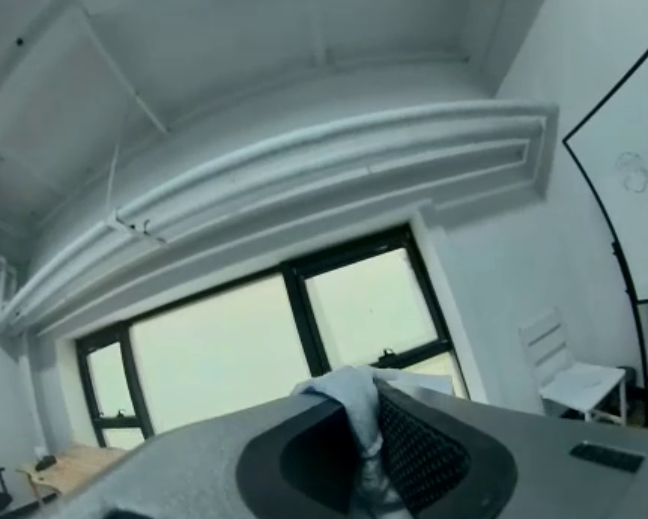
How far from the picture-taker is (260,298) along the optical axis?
5.315ft

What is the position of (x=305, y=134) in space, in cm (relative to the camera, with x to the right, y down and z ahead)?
(-8.6, -52.1, 89.6)

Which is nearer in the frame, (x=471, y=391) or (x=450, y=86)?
(x=471, y=391)

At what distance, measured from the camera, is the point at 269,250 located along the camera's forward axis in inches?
53.74

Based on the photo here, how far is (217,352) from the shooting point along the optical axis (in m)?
1.574

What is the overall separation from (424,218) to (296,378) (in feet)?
4.355

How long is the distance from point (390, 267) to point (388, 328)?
425 mm

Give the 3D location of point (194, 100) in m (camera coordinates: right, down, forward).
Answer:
(-1.133, -1.341, 1.632)

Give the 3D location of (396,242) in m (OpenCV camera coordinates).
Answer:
(0.496, -0.118, 1.514)

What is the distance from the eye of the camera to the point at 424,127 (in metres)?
0.929

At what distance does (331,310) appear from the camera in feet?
4.990

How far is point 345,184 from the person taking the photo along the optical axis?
131.9cm

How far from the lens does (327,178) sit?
3.880 ft

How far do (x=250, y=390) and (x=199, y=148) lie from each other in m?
1.778

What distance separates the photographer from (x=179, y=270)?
4.701 ft

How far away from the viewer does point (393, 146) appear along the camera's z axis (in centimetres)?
105.7

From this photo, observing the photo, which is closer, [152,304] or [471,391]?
[471,391]

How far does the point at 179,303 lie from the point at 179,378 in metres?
0.597

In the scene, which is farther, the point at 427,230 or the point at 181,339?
the point at 181,339

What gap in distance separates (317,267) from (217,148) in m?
1.111

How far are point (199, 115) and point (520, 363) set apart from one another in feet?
9.632
